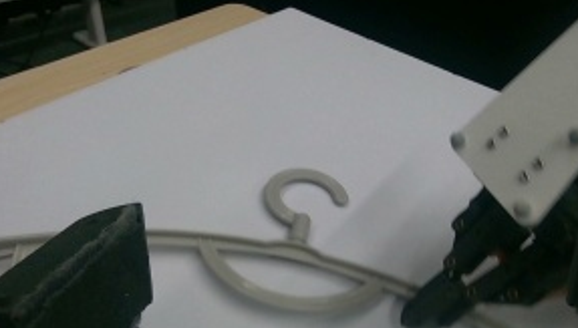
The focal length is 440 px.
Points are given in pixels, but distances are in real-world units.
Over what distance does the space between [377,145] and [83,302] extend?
0.354 meters

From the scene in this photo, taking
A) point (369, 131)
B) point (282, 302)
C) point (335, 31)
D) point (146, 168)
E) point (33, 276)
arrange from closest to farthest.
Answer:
point (33, 276) → point (282, 302) → point (146, 168) → point (369, 131) → point (335, 31)

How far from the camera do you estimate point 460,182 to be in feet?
1.226

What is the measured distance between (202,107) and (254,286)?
8.04 inches

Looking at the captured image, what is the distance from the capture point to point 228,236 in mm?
303

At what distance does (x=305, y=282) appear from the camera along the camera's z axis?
280mm

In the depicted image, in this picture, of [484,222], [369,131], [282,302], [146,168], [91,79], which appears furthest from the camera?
[91,79]

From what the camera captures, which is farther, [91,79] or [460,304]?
[91,79]

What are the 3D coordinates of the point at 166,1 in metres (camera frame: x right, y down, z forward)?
(-0.614, -0.818, 2.301)

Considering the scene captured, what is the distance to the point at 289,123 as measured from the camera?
41.6 centimetres

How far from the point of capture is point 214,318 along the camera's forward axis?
25.6 centimetres

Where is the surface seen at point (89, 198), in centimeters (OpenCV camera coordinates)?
(-14.2, 2.5, 32.1)

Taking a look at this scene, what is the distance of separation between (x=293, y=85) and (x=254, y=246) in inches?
8.68

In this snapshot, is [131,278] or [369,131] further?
[369,131]

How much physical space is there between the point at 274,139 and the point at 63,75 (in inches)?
9.70

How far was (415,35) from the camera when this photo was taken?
3.191 ft

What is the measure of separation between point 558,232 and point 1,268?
12.22 inches

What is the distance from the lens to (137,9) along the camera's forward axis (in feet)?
7.175

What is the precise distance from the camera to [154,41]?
0.552 meters

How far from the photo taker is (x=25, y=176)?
332 millimetres

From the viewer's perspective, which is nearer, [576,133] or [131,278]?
[131,278]

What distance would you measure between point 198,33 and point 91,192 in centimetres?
31.8

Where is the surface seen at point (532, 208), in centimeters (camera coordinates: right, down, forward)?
(9.2, 1.7, 15.7)
